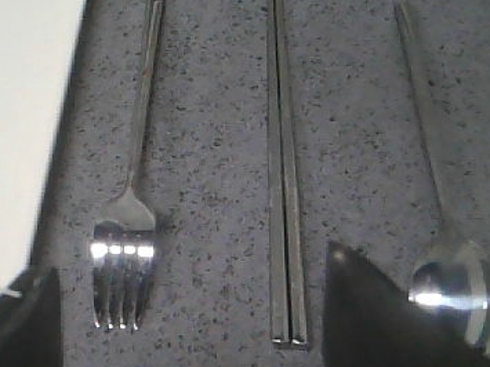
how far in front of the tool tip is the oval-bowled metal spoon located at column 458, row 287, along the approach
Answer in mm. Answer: 131 mm.
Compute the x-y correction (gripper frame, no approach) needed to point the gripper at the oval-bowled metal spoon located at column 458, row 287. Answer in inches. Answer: 4.1 in right / 3.2 in down.
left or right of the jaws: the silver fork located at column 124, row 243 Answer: Left.
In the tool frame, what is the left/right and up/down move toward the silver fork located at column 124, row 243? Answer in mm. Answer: 28 mm left / 70 mm down.
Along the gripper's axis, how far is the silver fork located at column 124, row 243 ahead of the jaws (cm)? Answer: 14.4 cm.
